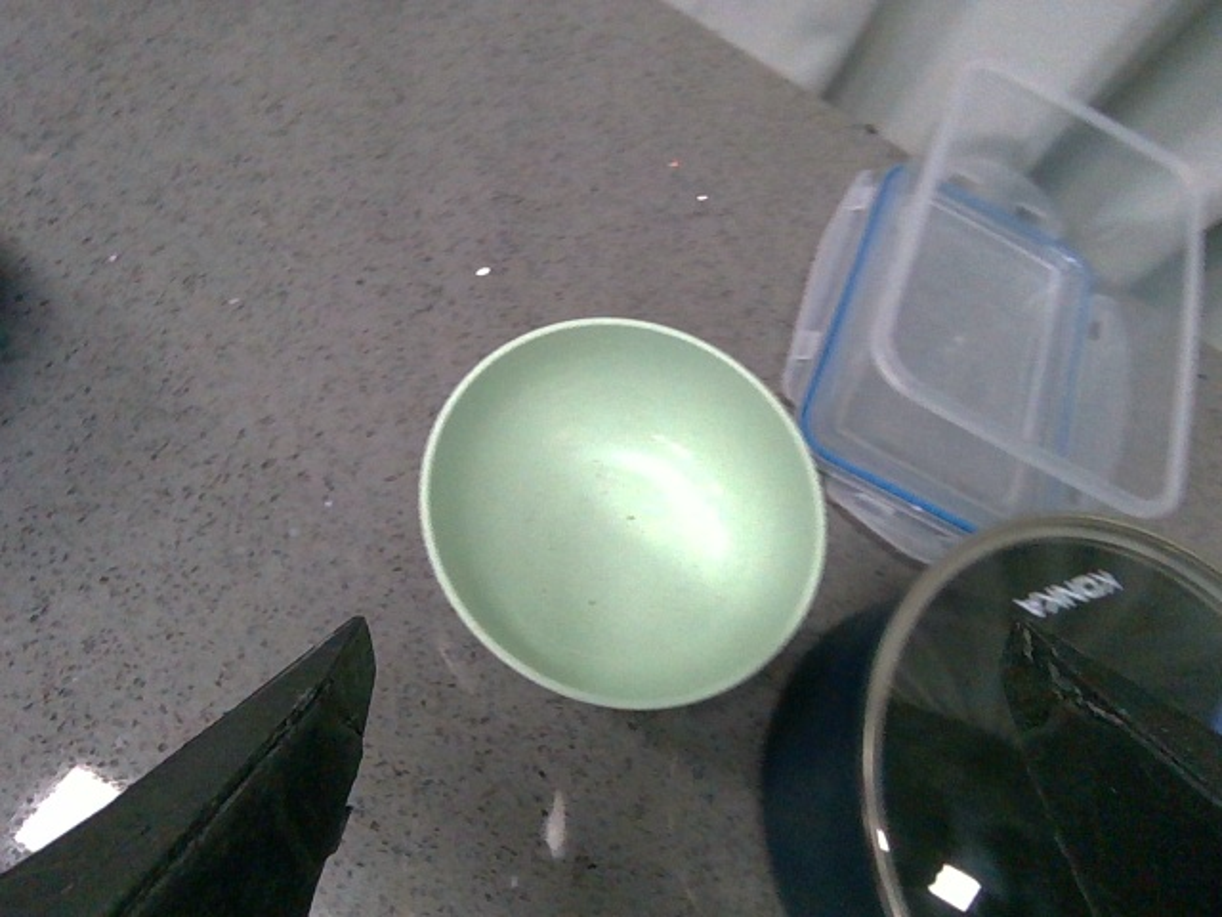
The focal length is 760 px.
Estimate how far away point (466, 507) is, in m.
0.268
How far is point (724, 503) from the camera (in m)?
0.299
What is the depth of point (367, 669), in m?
0.101
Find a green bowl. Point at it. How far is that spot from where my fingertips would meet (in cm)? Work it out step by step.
Where the fingertips would meet: at (671, 639), depth ≈ 10.0 cm
Green bowl: at (621, 501), depth ≈ 30.7 cm
Forward = object depth - fingertip depth = 30.7 - 10.0 = 20.7 cm
Right of the fingertips ≈ -0.4 cm
Down from the fingertips ≈ -0.9 cm
Total distance = sqrt(forward^2 + right^2 + down^2) = sqrt(20.7^2 + (-0.4)^2 + (-0.9)^2) = 20.7 cm
